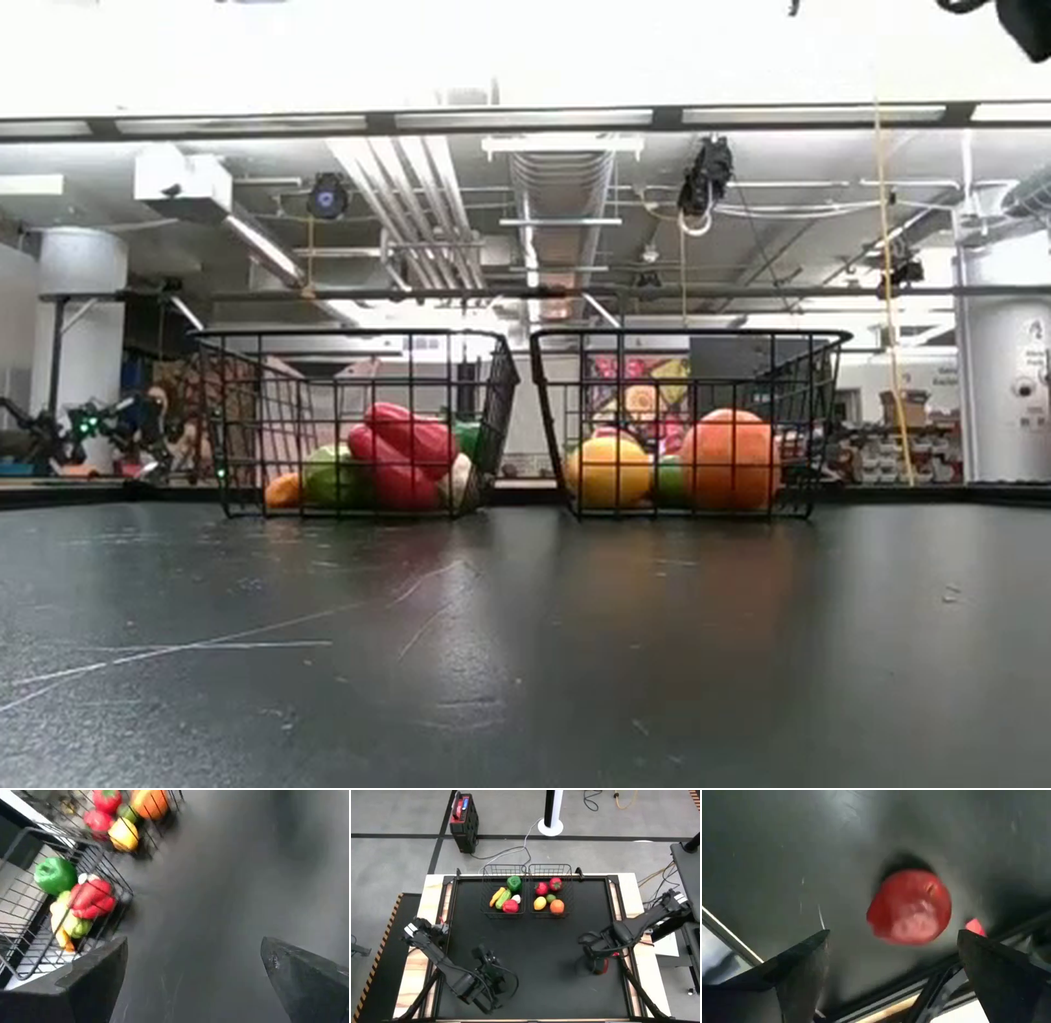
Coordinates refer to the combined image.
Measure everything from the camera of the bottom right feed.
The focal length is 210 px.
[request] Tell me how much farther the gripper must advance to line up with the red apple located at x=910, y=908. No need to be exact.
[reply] ~8 cm.
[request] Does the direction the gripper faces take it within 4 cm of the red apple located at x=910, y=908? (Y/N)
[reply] Y.
